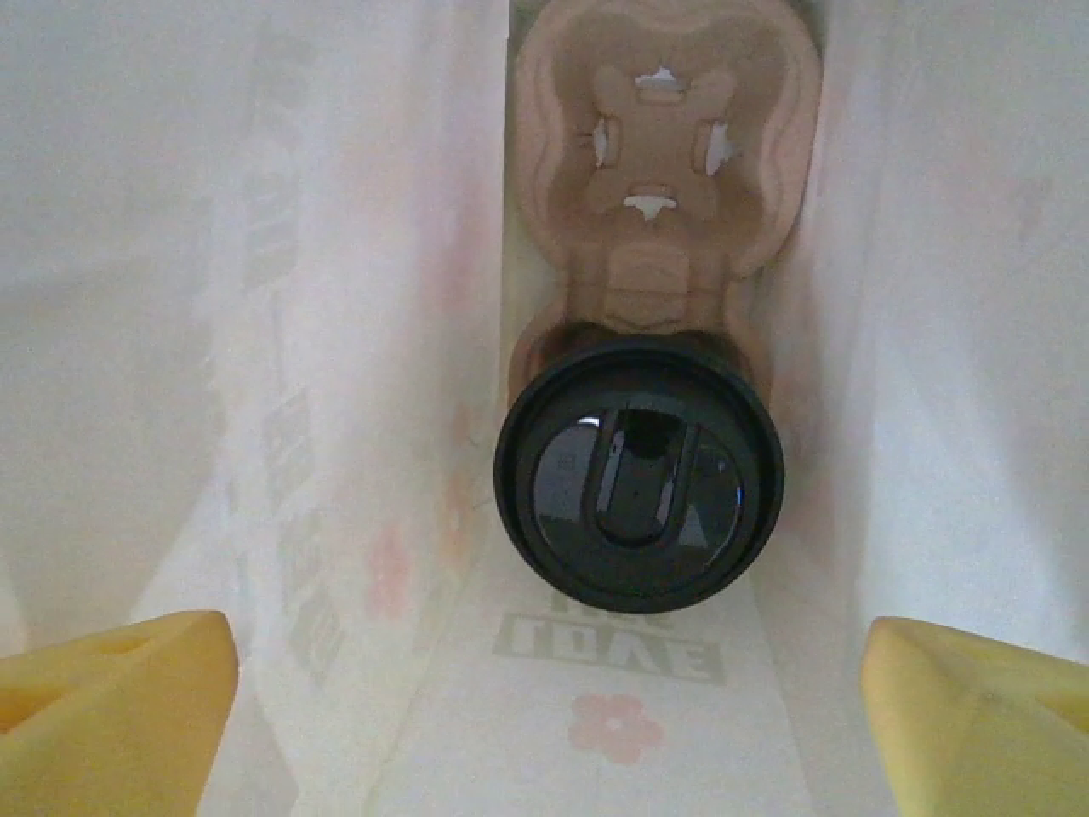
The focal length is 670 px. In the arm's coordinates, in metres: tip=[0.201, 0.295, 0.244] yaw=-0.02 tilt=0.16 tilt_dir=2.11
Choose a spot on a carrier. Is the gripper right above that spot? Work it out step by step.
Carrier: at (664, 171)
Spot straight below the gripper: (581, 409)
Error right in the image ~ 0.030 m
Error up in the image ~ 0.067 m
Image right, in the arm's axes = (cos(yaw), sin(yaw)) = (cos(-0.02), sin(-0.02)) = (1.000, -0.020)
Image up, in the arm's axes = (-sin(yaw), cos(yaw)) = (0.020, 1.000)
Move = error right * image right + error up * image up = 0.030 * (1.000, -0.020) + 0.067 * (0.020, 1.000) = (0.031, 0.066) m
Target = tip + move = (0.201, 0.295) + (0.031, 0.066) = (0.232, 0.361) m
Distance to move = sqrt(0.031**2 + 0.066**2) = 0.073 m
Lined up (within 0.02 m)? 0.073 >= 0.02, so no
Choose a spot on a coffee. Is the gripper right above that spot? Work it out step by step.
Coffee: at (638, 494)
Spot straight below the gripper: (581, 409)
Error right in the image ~ 0.017 m
Error up in the image ~ -0.024 m
Image right, in the arm's axes = (cos(yaw), sin(yaw)) = (cos(-0.02), sin(-0.02)) = (1.000, -0.020)
Image up, in the arm's axes = (-sin(yaw), cos(yaw)) = (0.020, 1.000)
Move = error right * image right + error up * image up = 0.017 * (1.000, -0.020) + (-0.024) * (0.020, 1.000) = (0.017, -0.024) m
Target = tip + move = (0.201, 0.295) + (0.017, -0.024) = (0.218, 0.271) m
Distance to move = sqrt(0.017**2 + (-0.024)**2) = 0.029 m
Lined up (within 0.02 m)? 0.029 >= 0.02, so no
